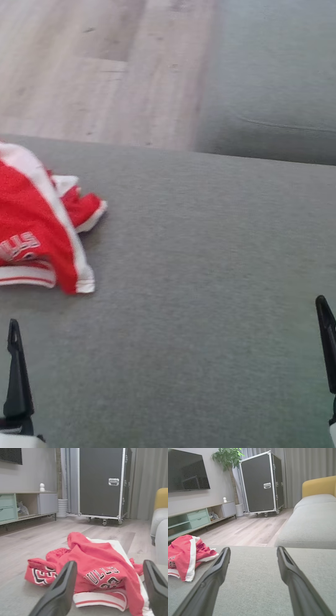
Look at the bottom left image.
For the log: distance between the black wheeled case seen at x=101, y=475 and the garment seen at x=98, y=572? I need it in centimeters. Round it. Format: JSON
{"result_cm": 258}
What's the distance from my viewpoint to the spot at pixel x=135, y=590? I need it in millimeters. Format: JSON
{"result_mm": 249}
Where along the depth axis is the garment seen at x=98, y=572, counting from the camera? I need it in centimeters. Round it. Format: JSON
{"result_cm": 26}
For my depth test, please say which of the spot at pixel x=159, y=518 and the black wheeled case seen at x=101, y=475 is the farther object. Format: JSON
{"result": "black wheeled case seen at x=101, y=475"}
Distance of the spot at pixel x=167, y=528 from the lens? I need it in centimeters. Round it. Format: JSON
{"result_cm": 119}
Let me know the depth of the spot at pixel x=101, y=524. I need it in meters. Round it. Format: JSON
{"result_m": 2.94}
